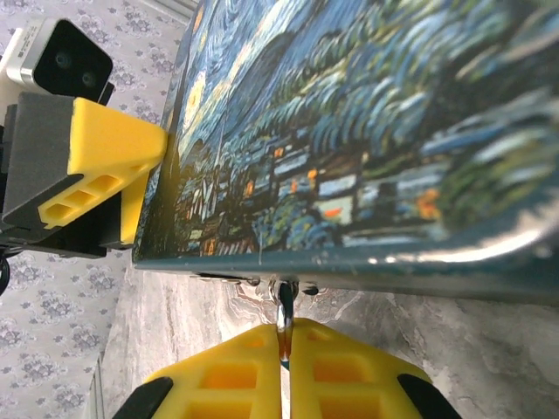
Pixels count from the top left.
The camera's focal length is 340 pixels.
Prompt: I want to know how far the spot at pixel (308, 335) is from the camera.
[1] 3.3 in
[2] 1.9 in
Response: 1

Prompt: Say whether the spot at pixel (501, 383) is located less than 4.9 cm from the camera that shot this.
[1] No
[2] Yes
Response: 1

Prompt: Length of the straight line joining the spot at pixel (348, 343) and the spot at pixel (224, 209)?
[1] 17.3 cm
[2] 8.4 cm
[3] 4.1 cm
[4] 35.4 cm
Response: 3

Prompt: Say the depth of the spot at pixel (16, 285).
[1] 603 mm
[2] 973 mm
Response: 1

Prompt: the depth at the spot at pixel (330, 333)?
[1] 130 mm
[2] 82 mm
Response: 2

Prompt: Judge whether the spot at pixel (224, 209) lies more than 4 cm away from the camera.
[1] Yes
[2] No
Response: 1

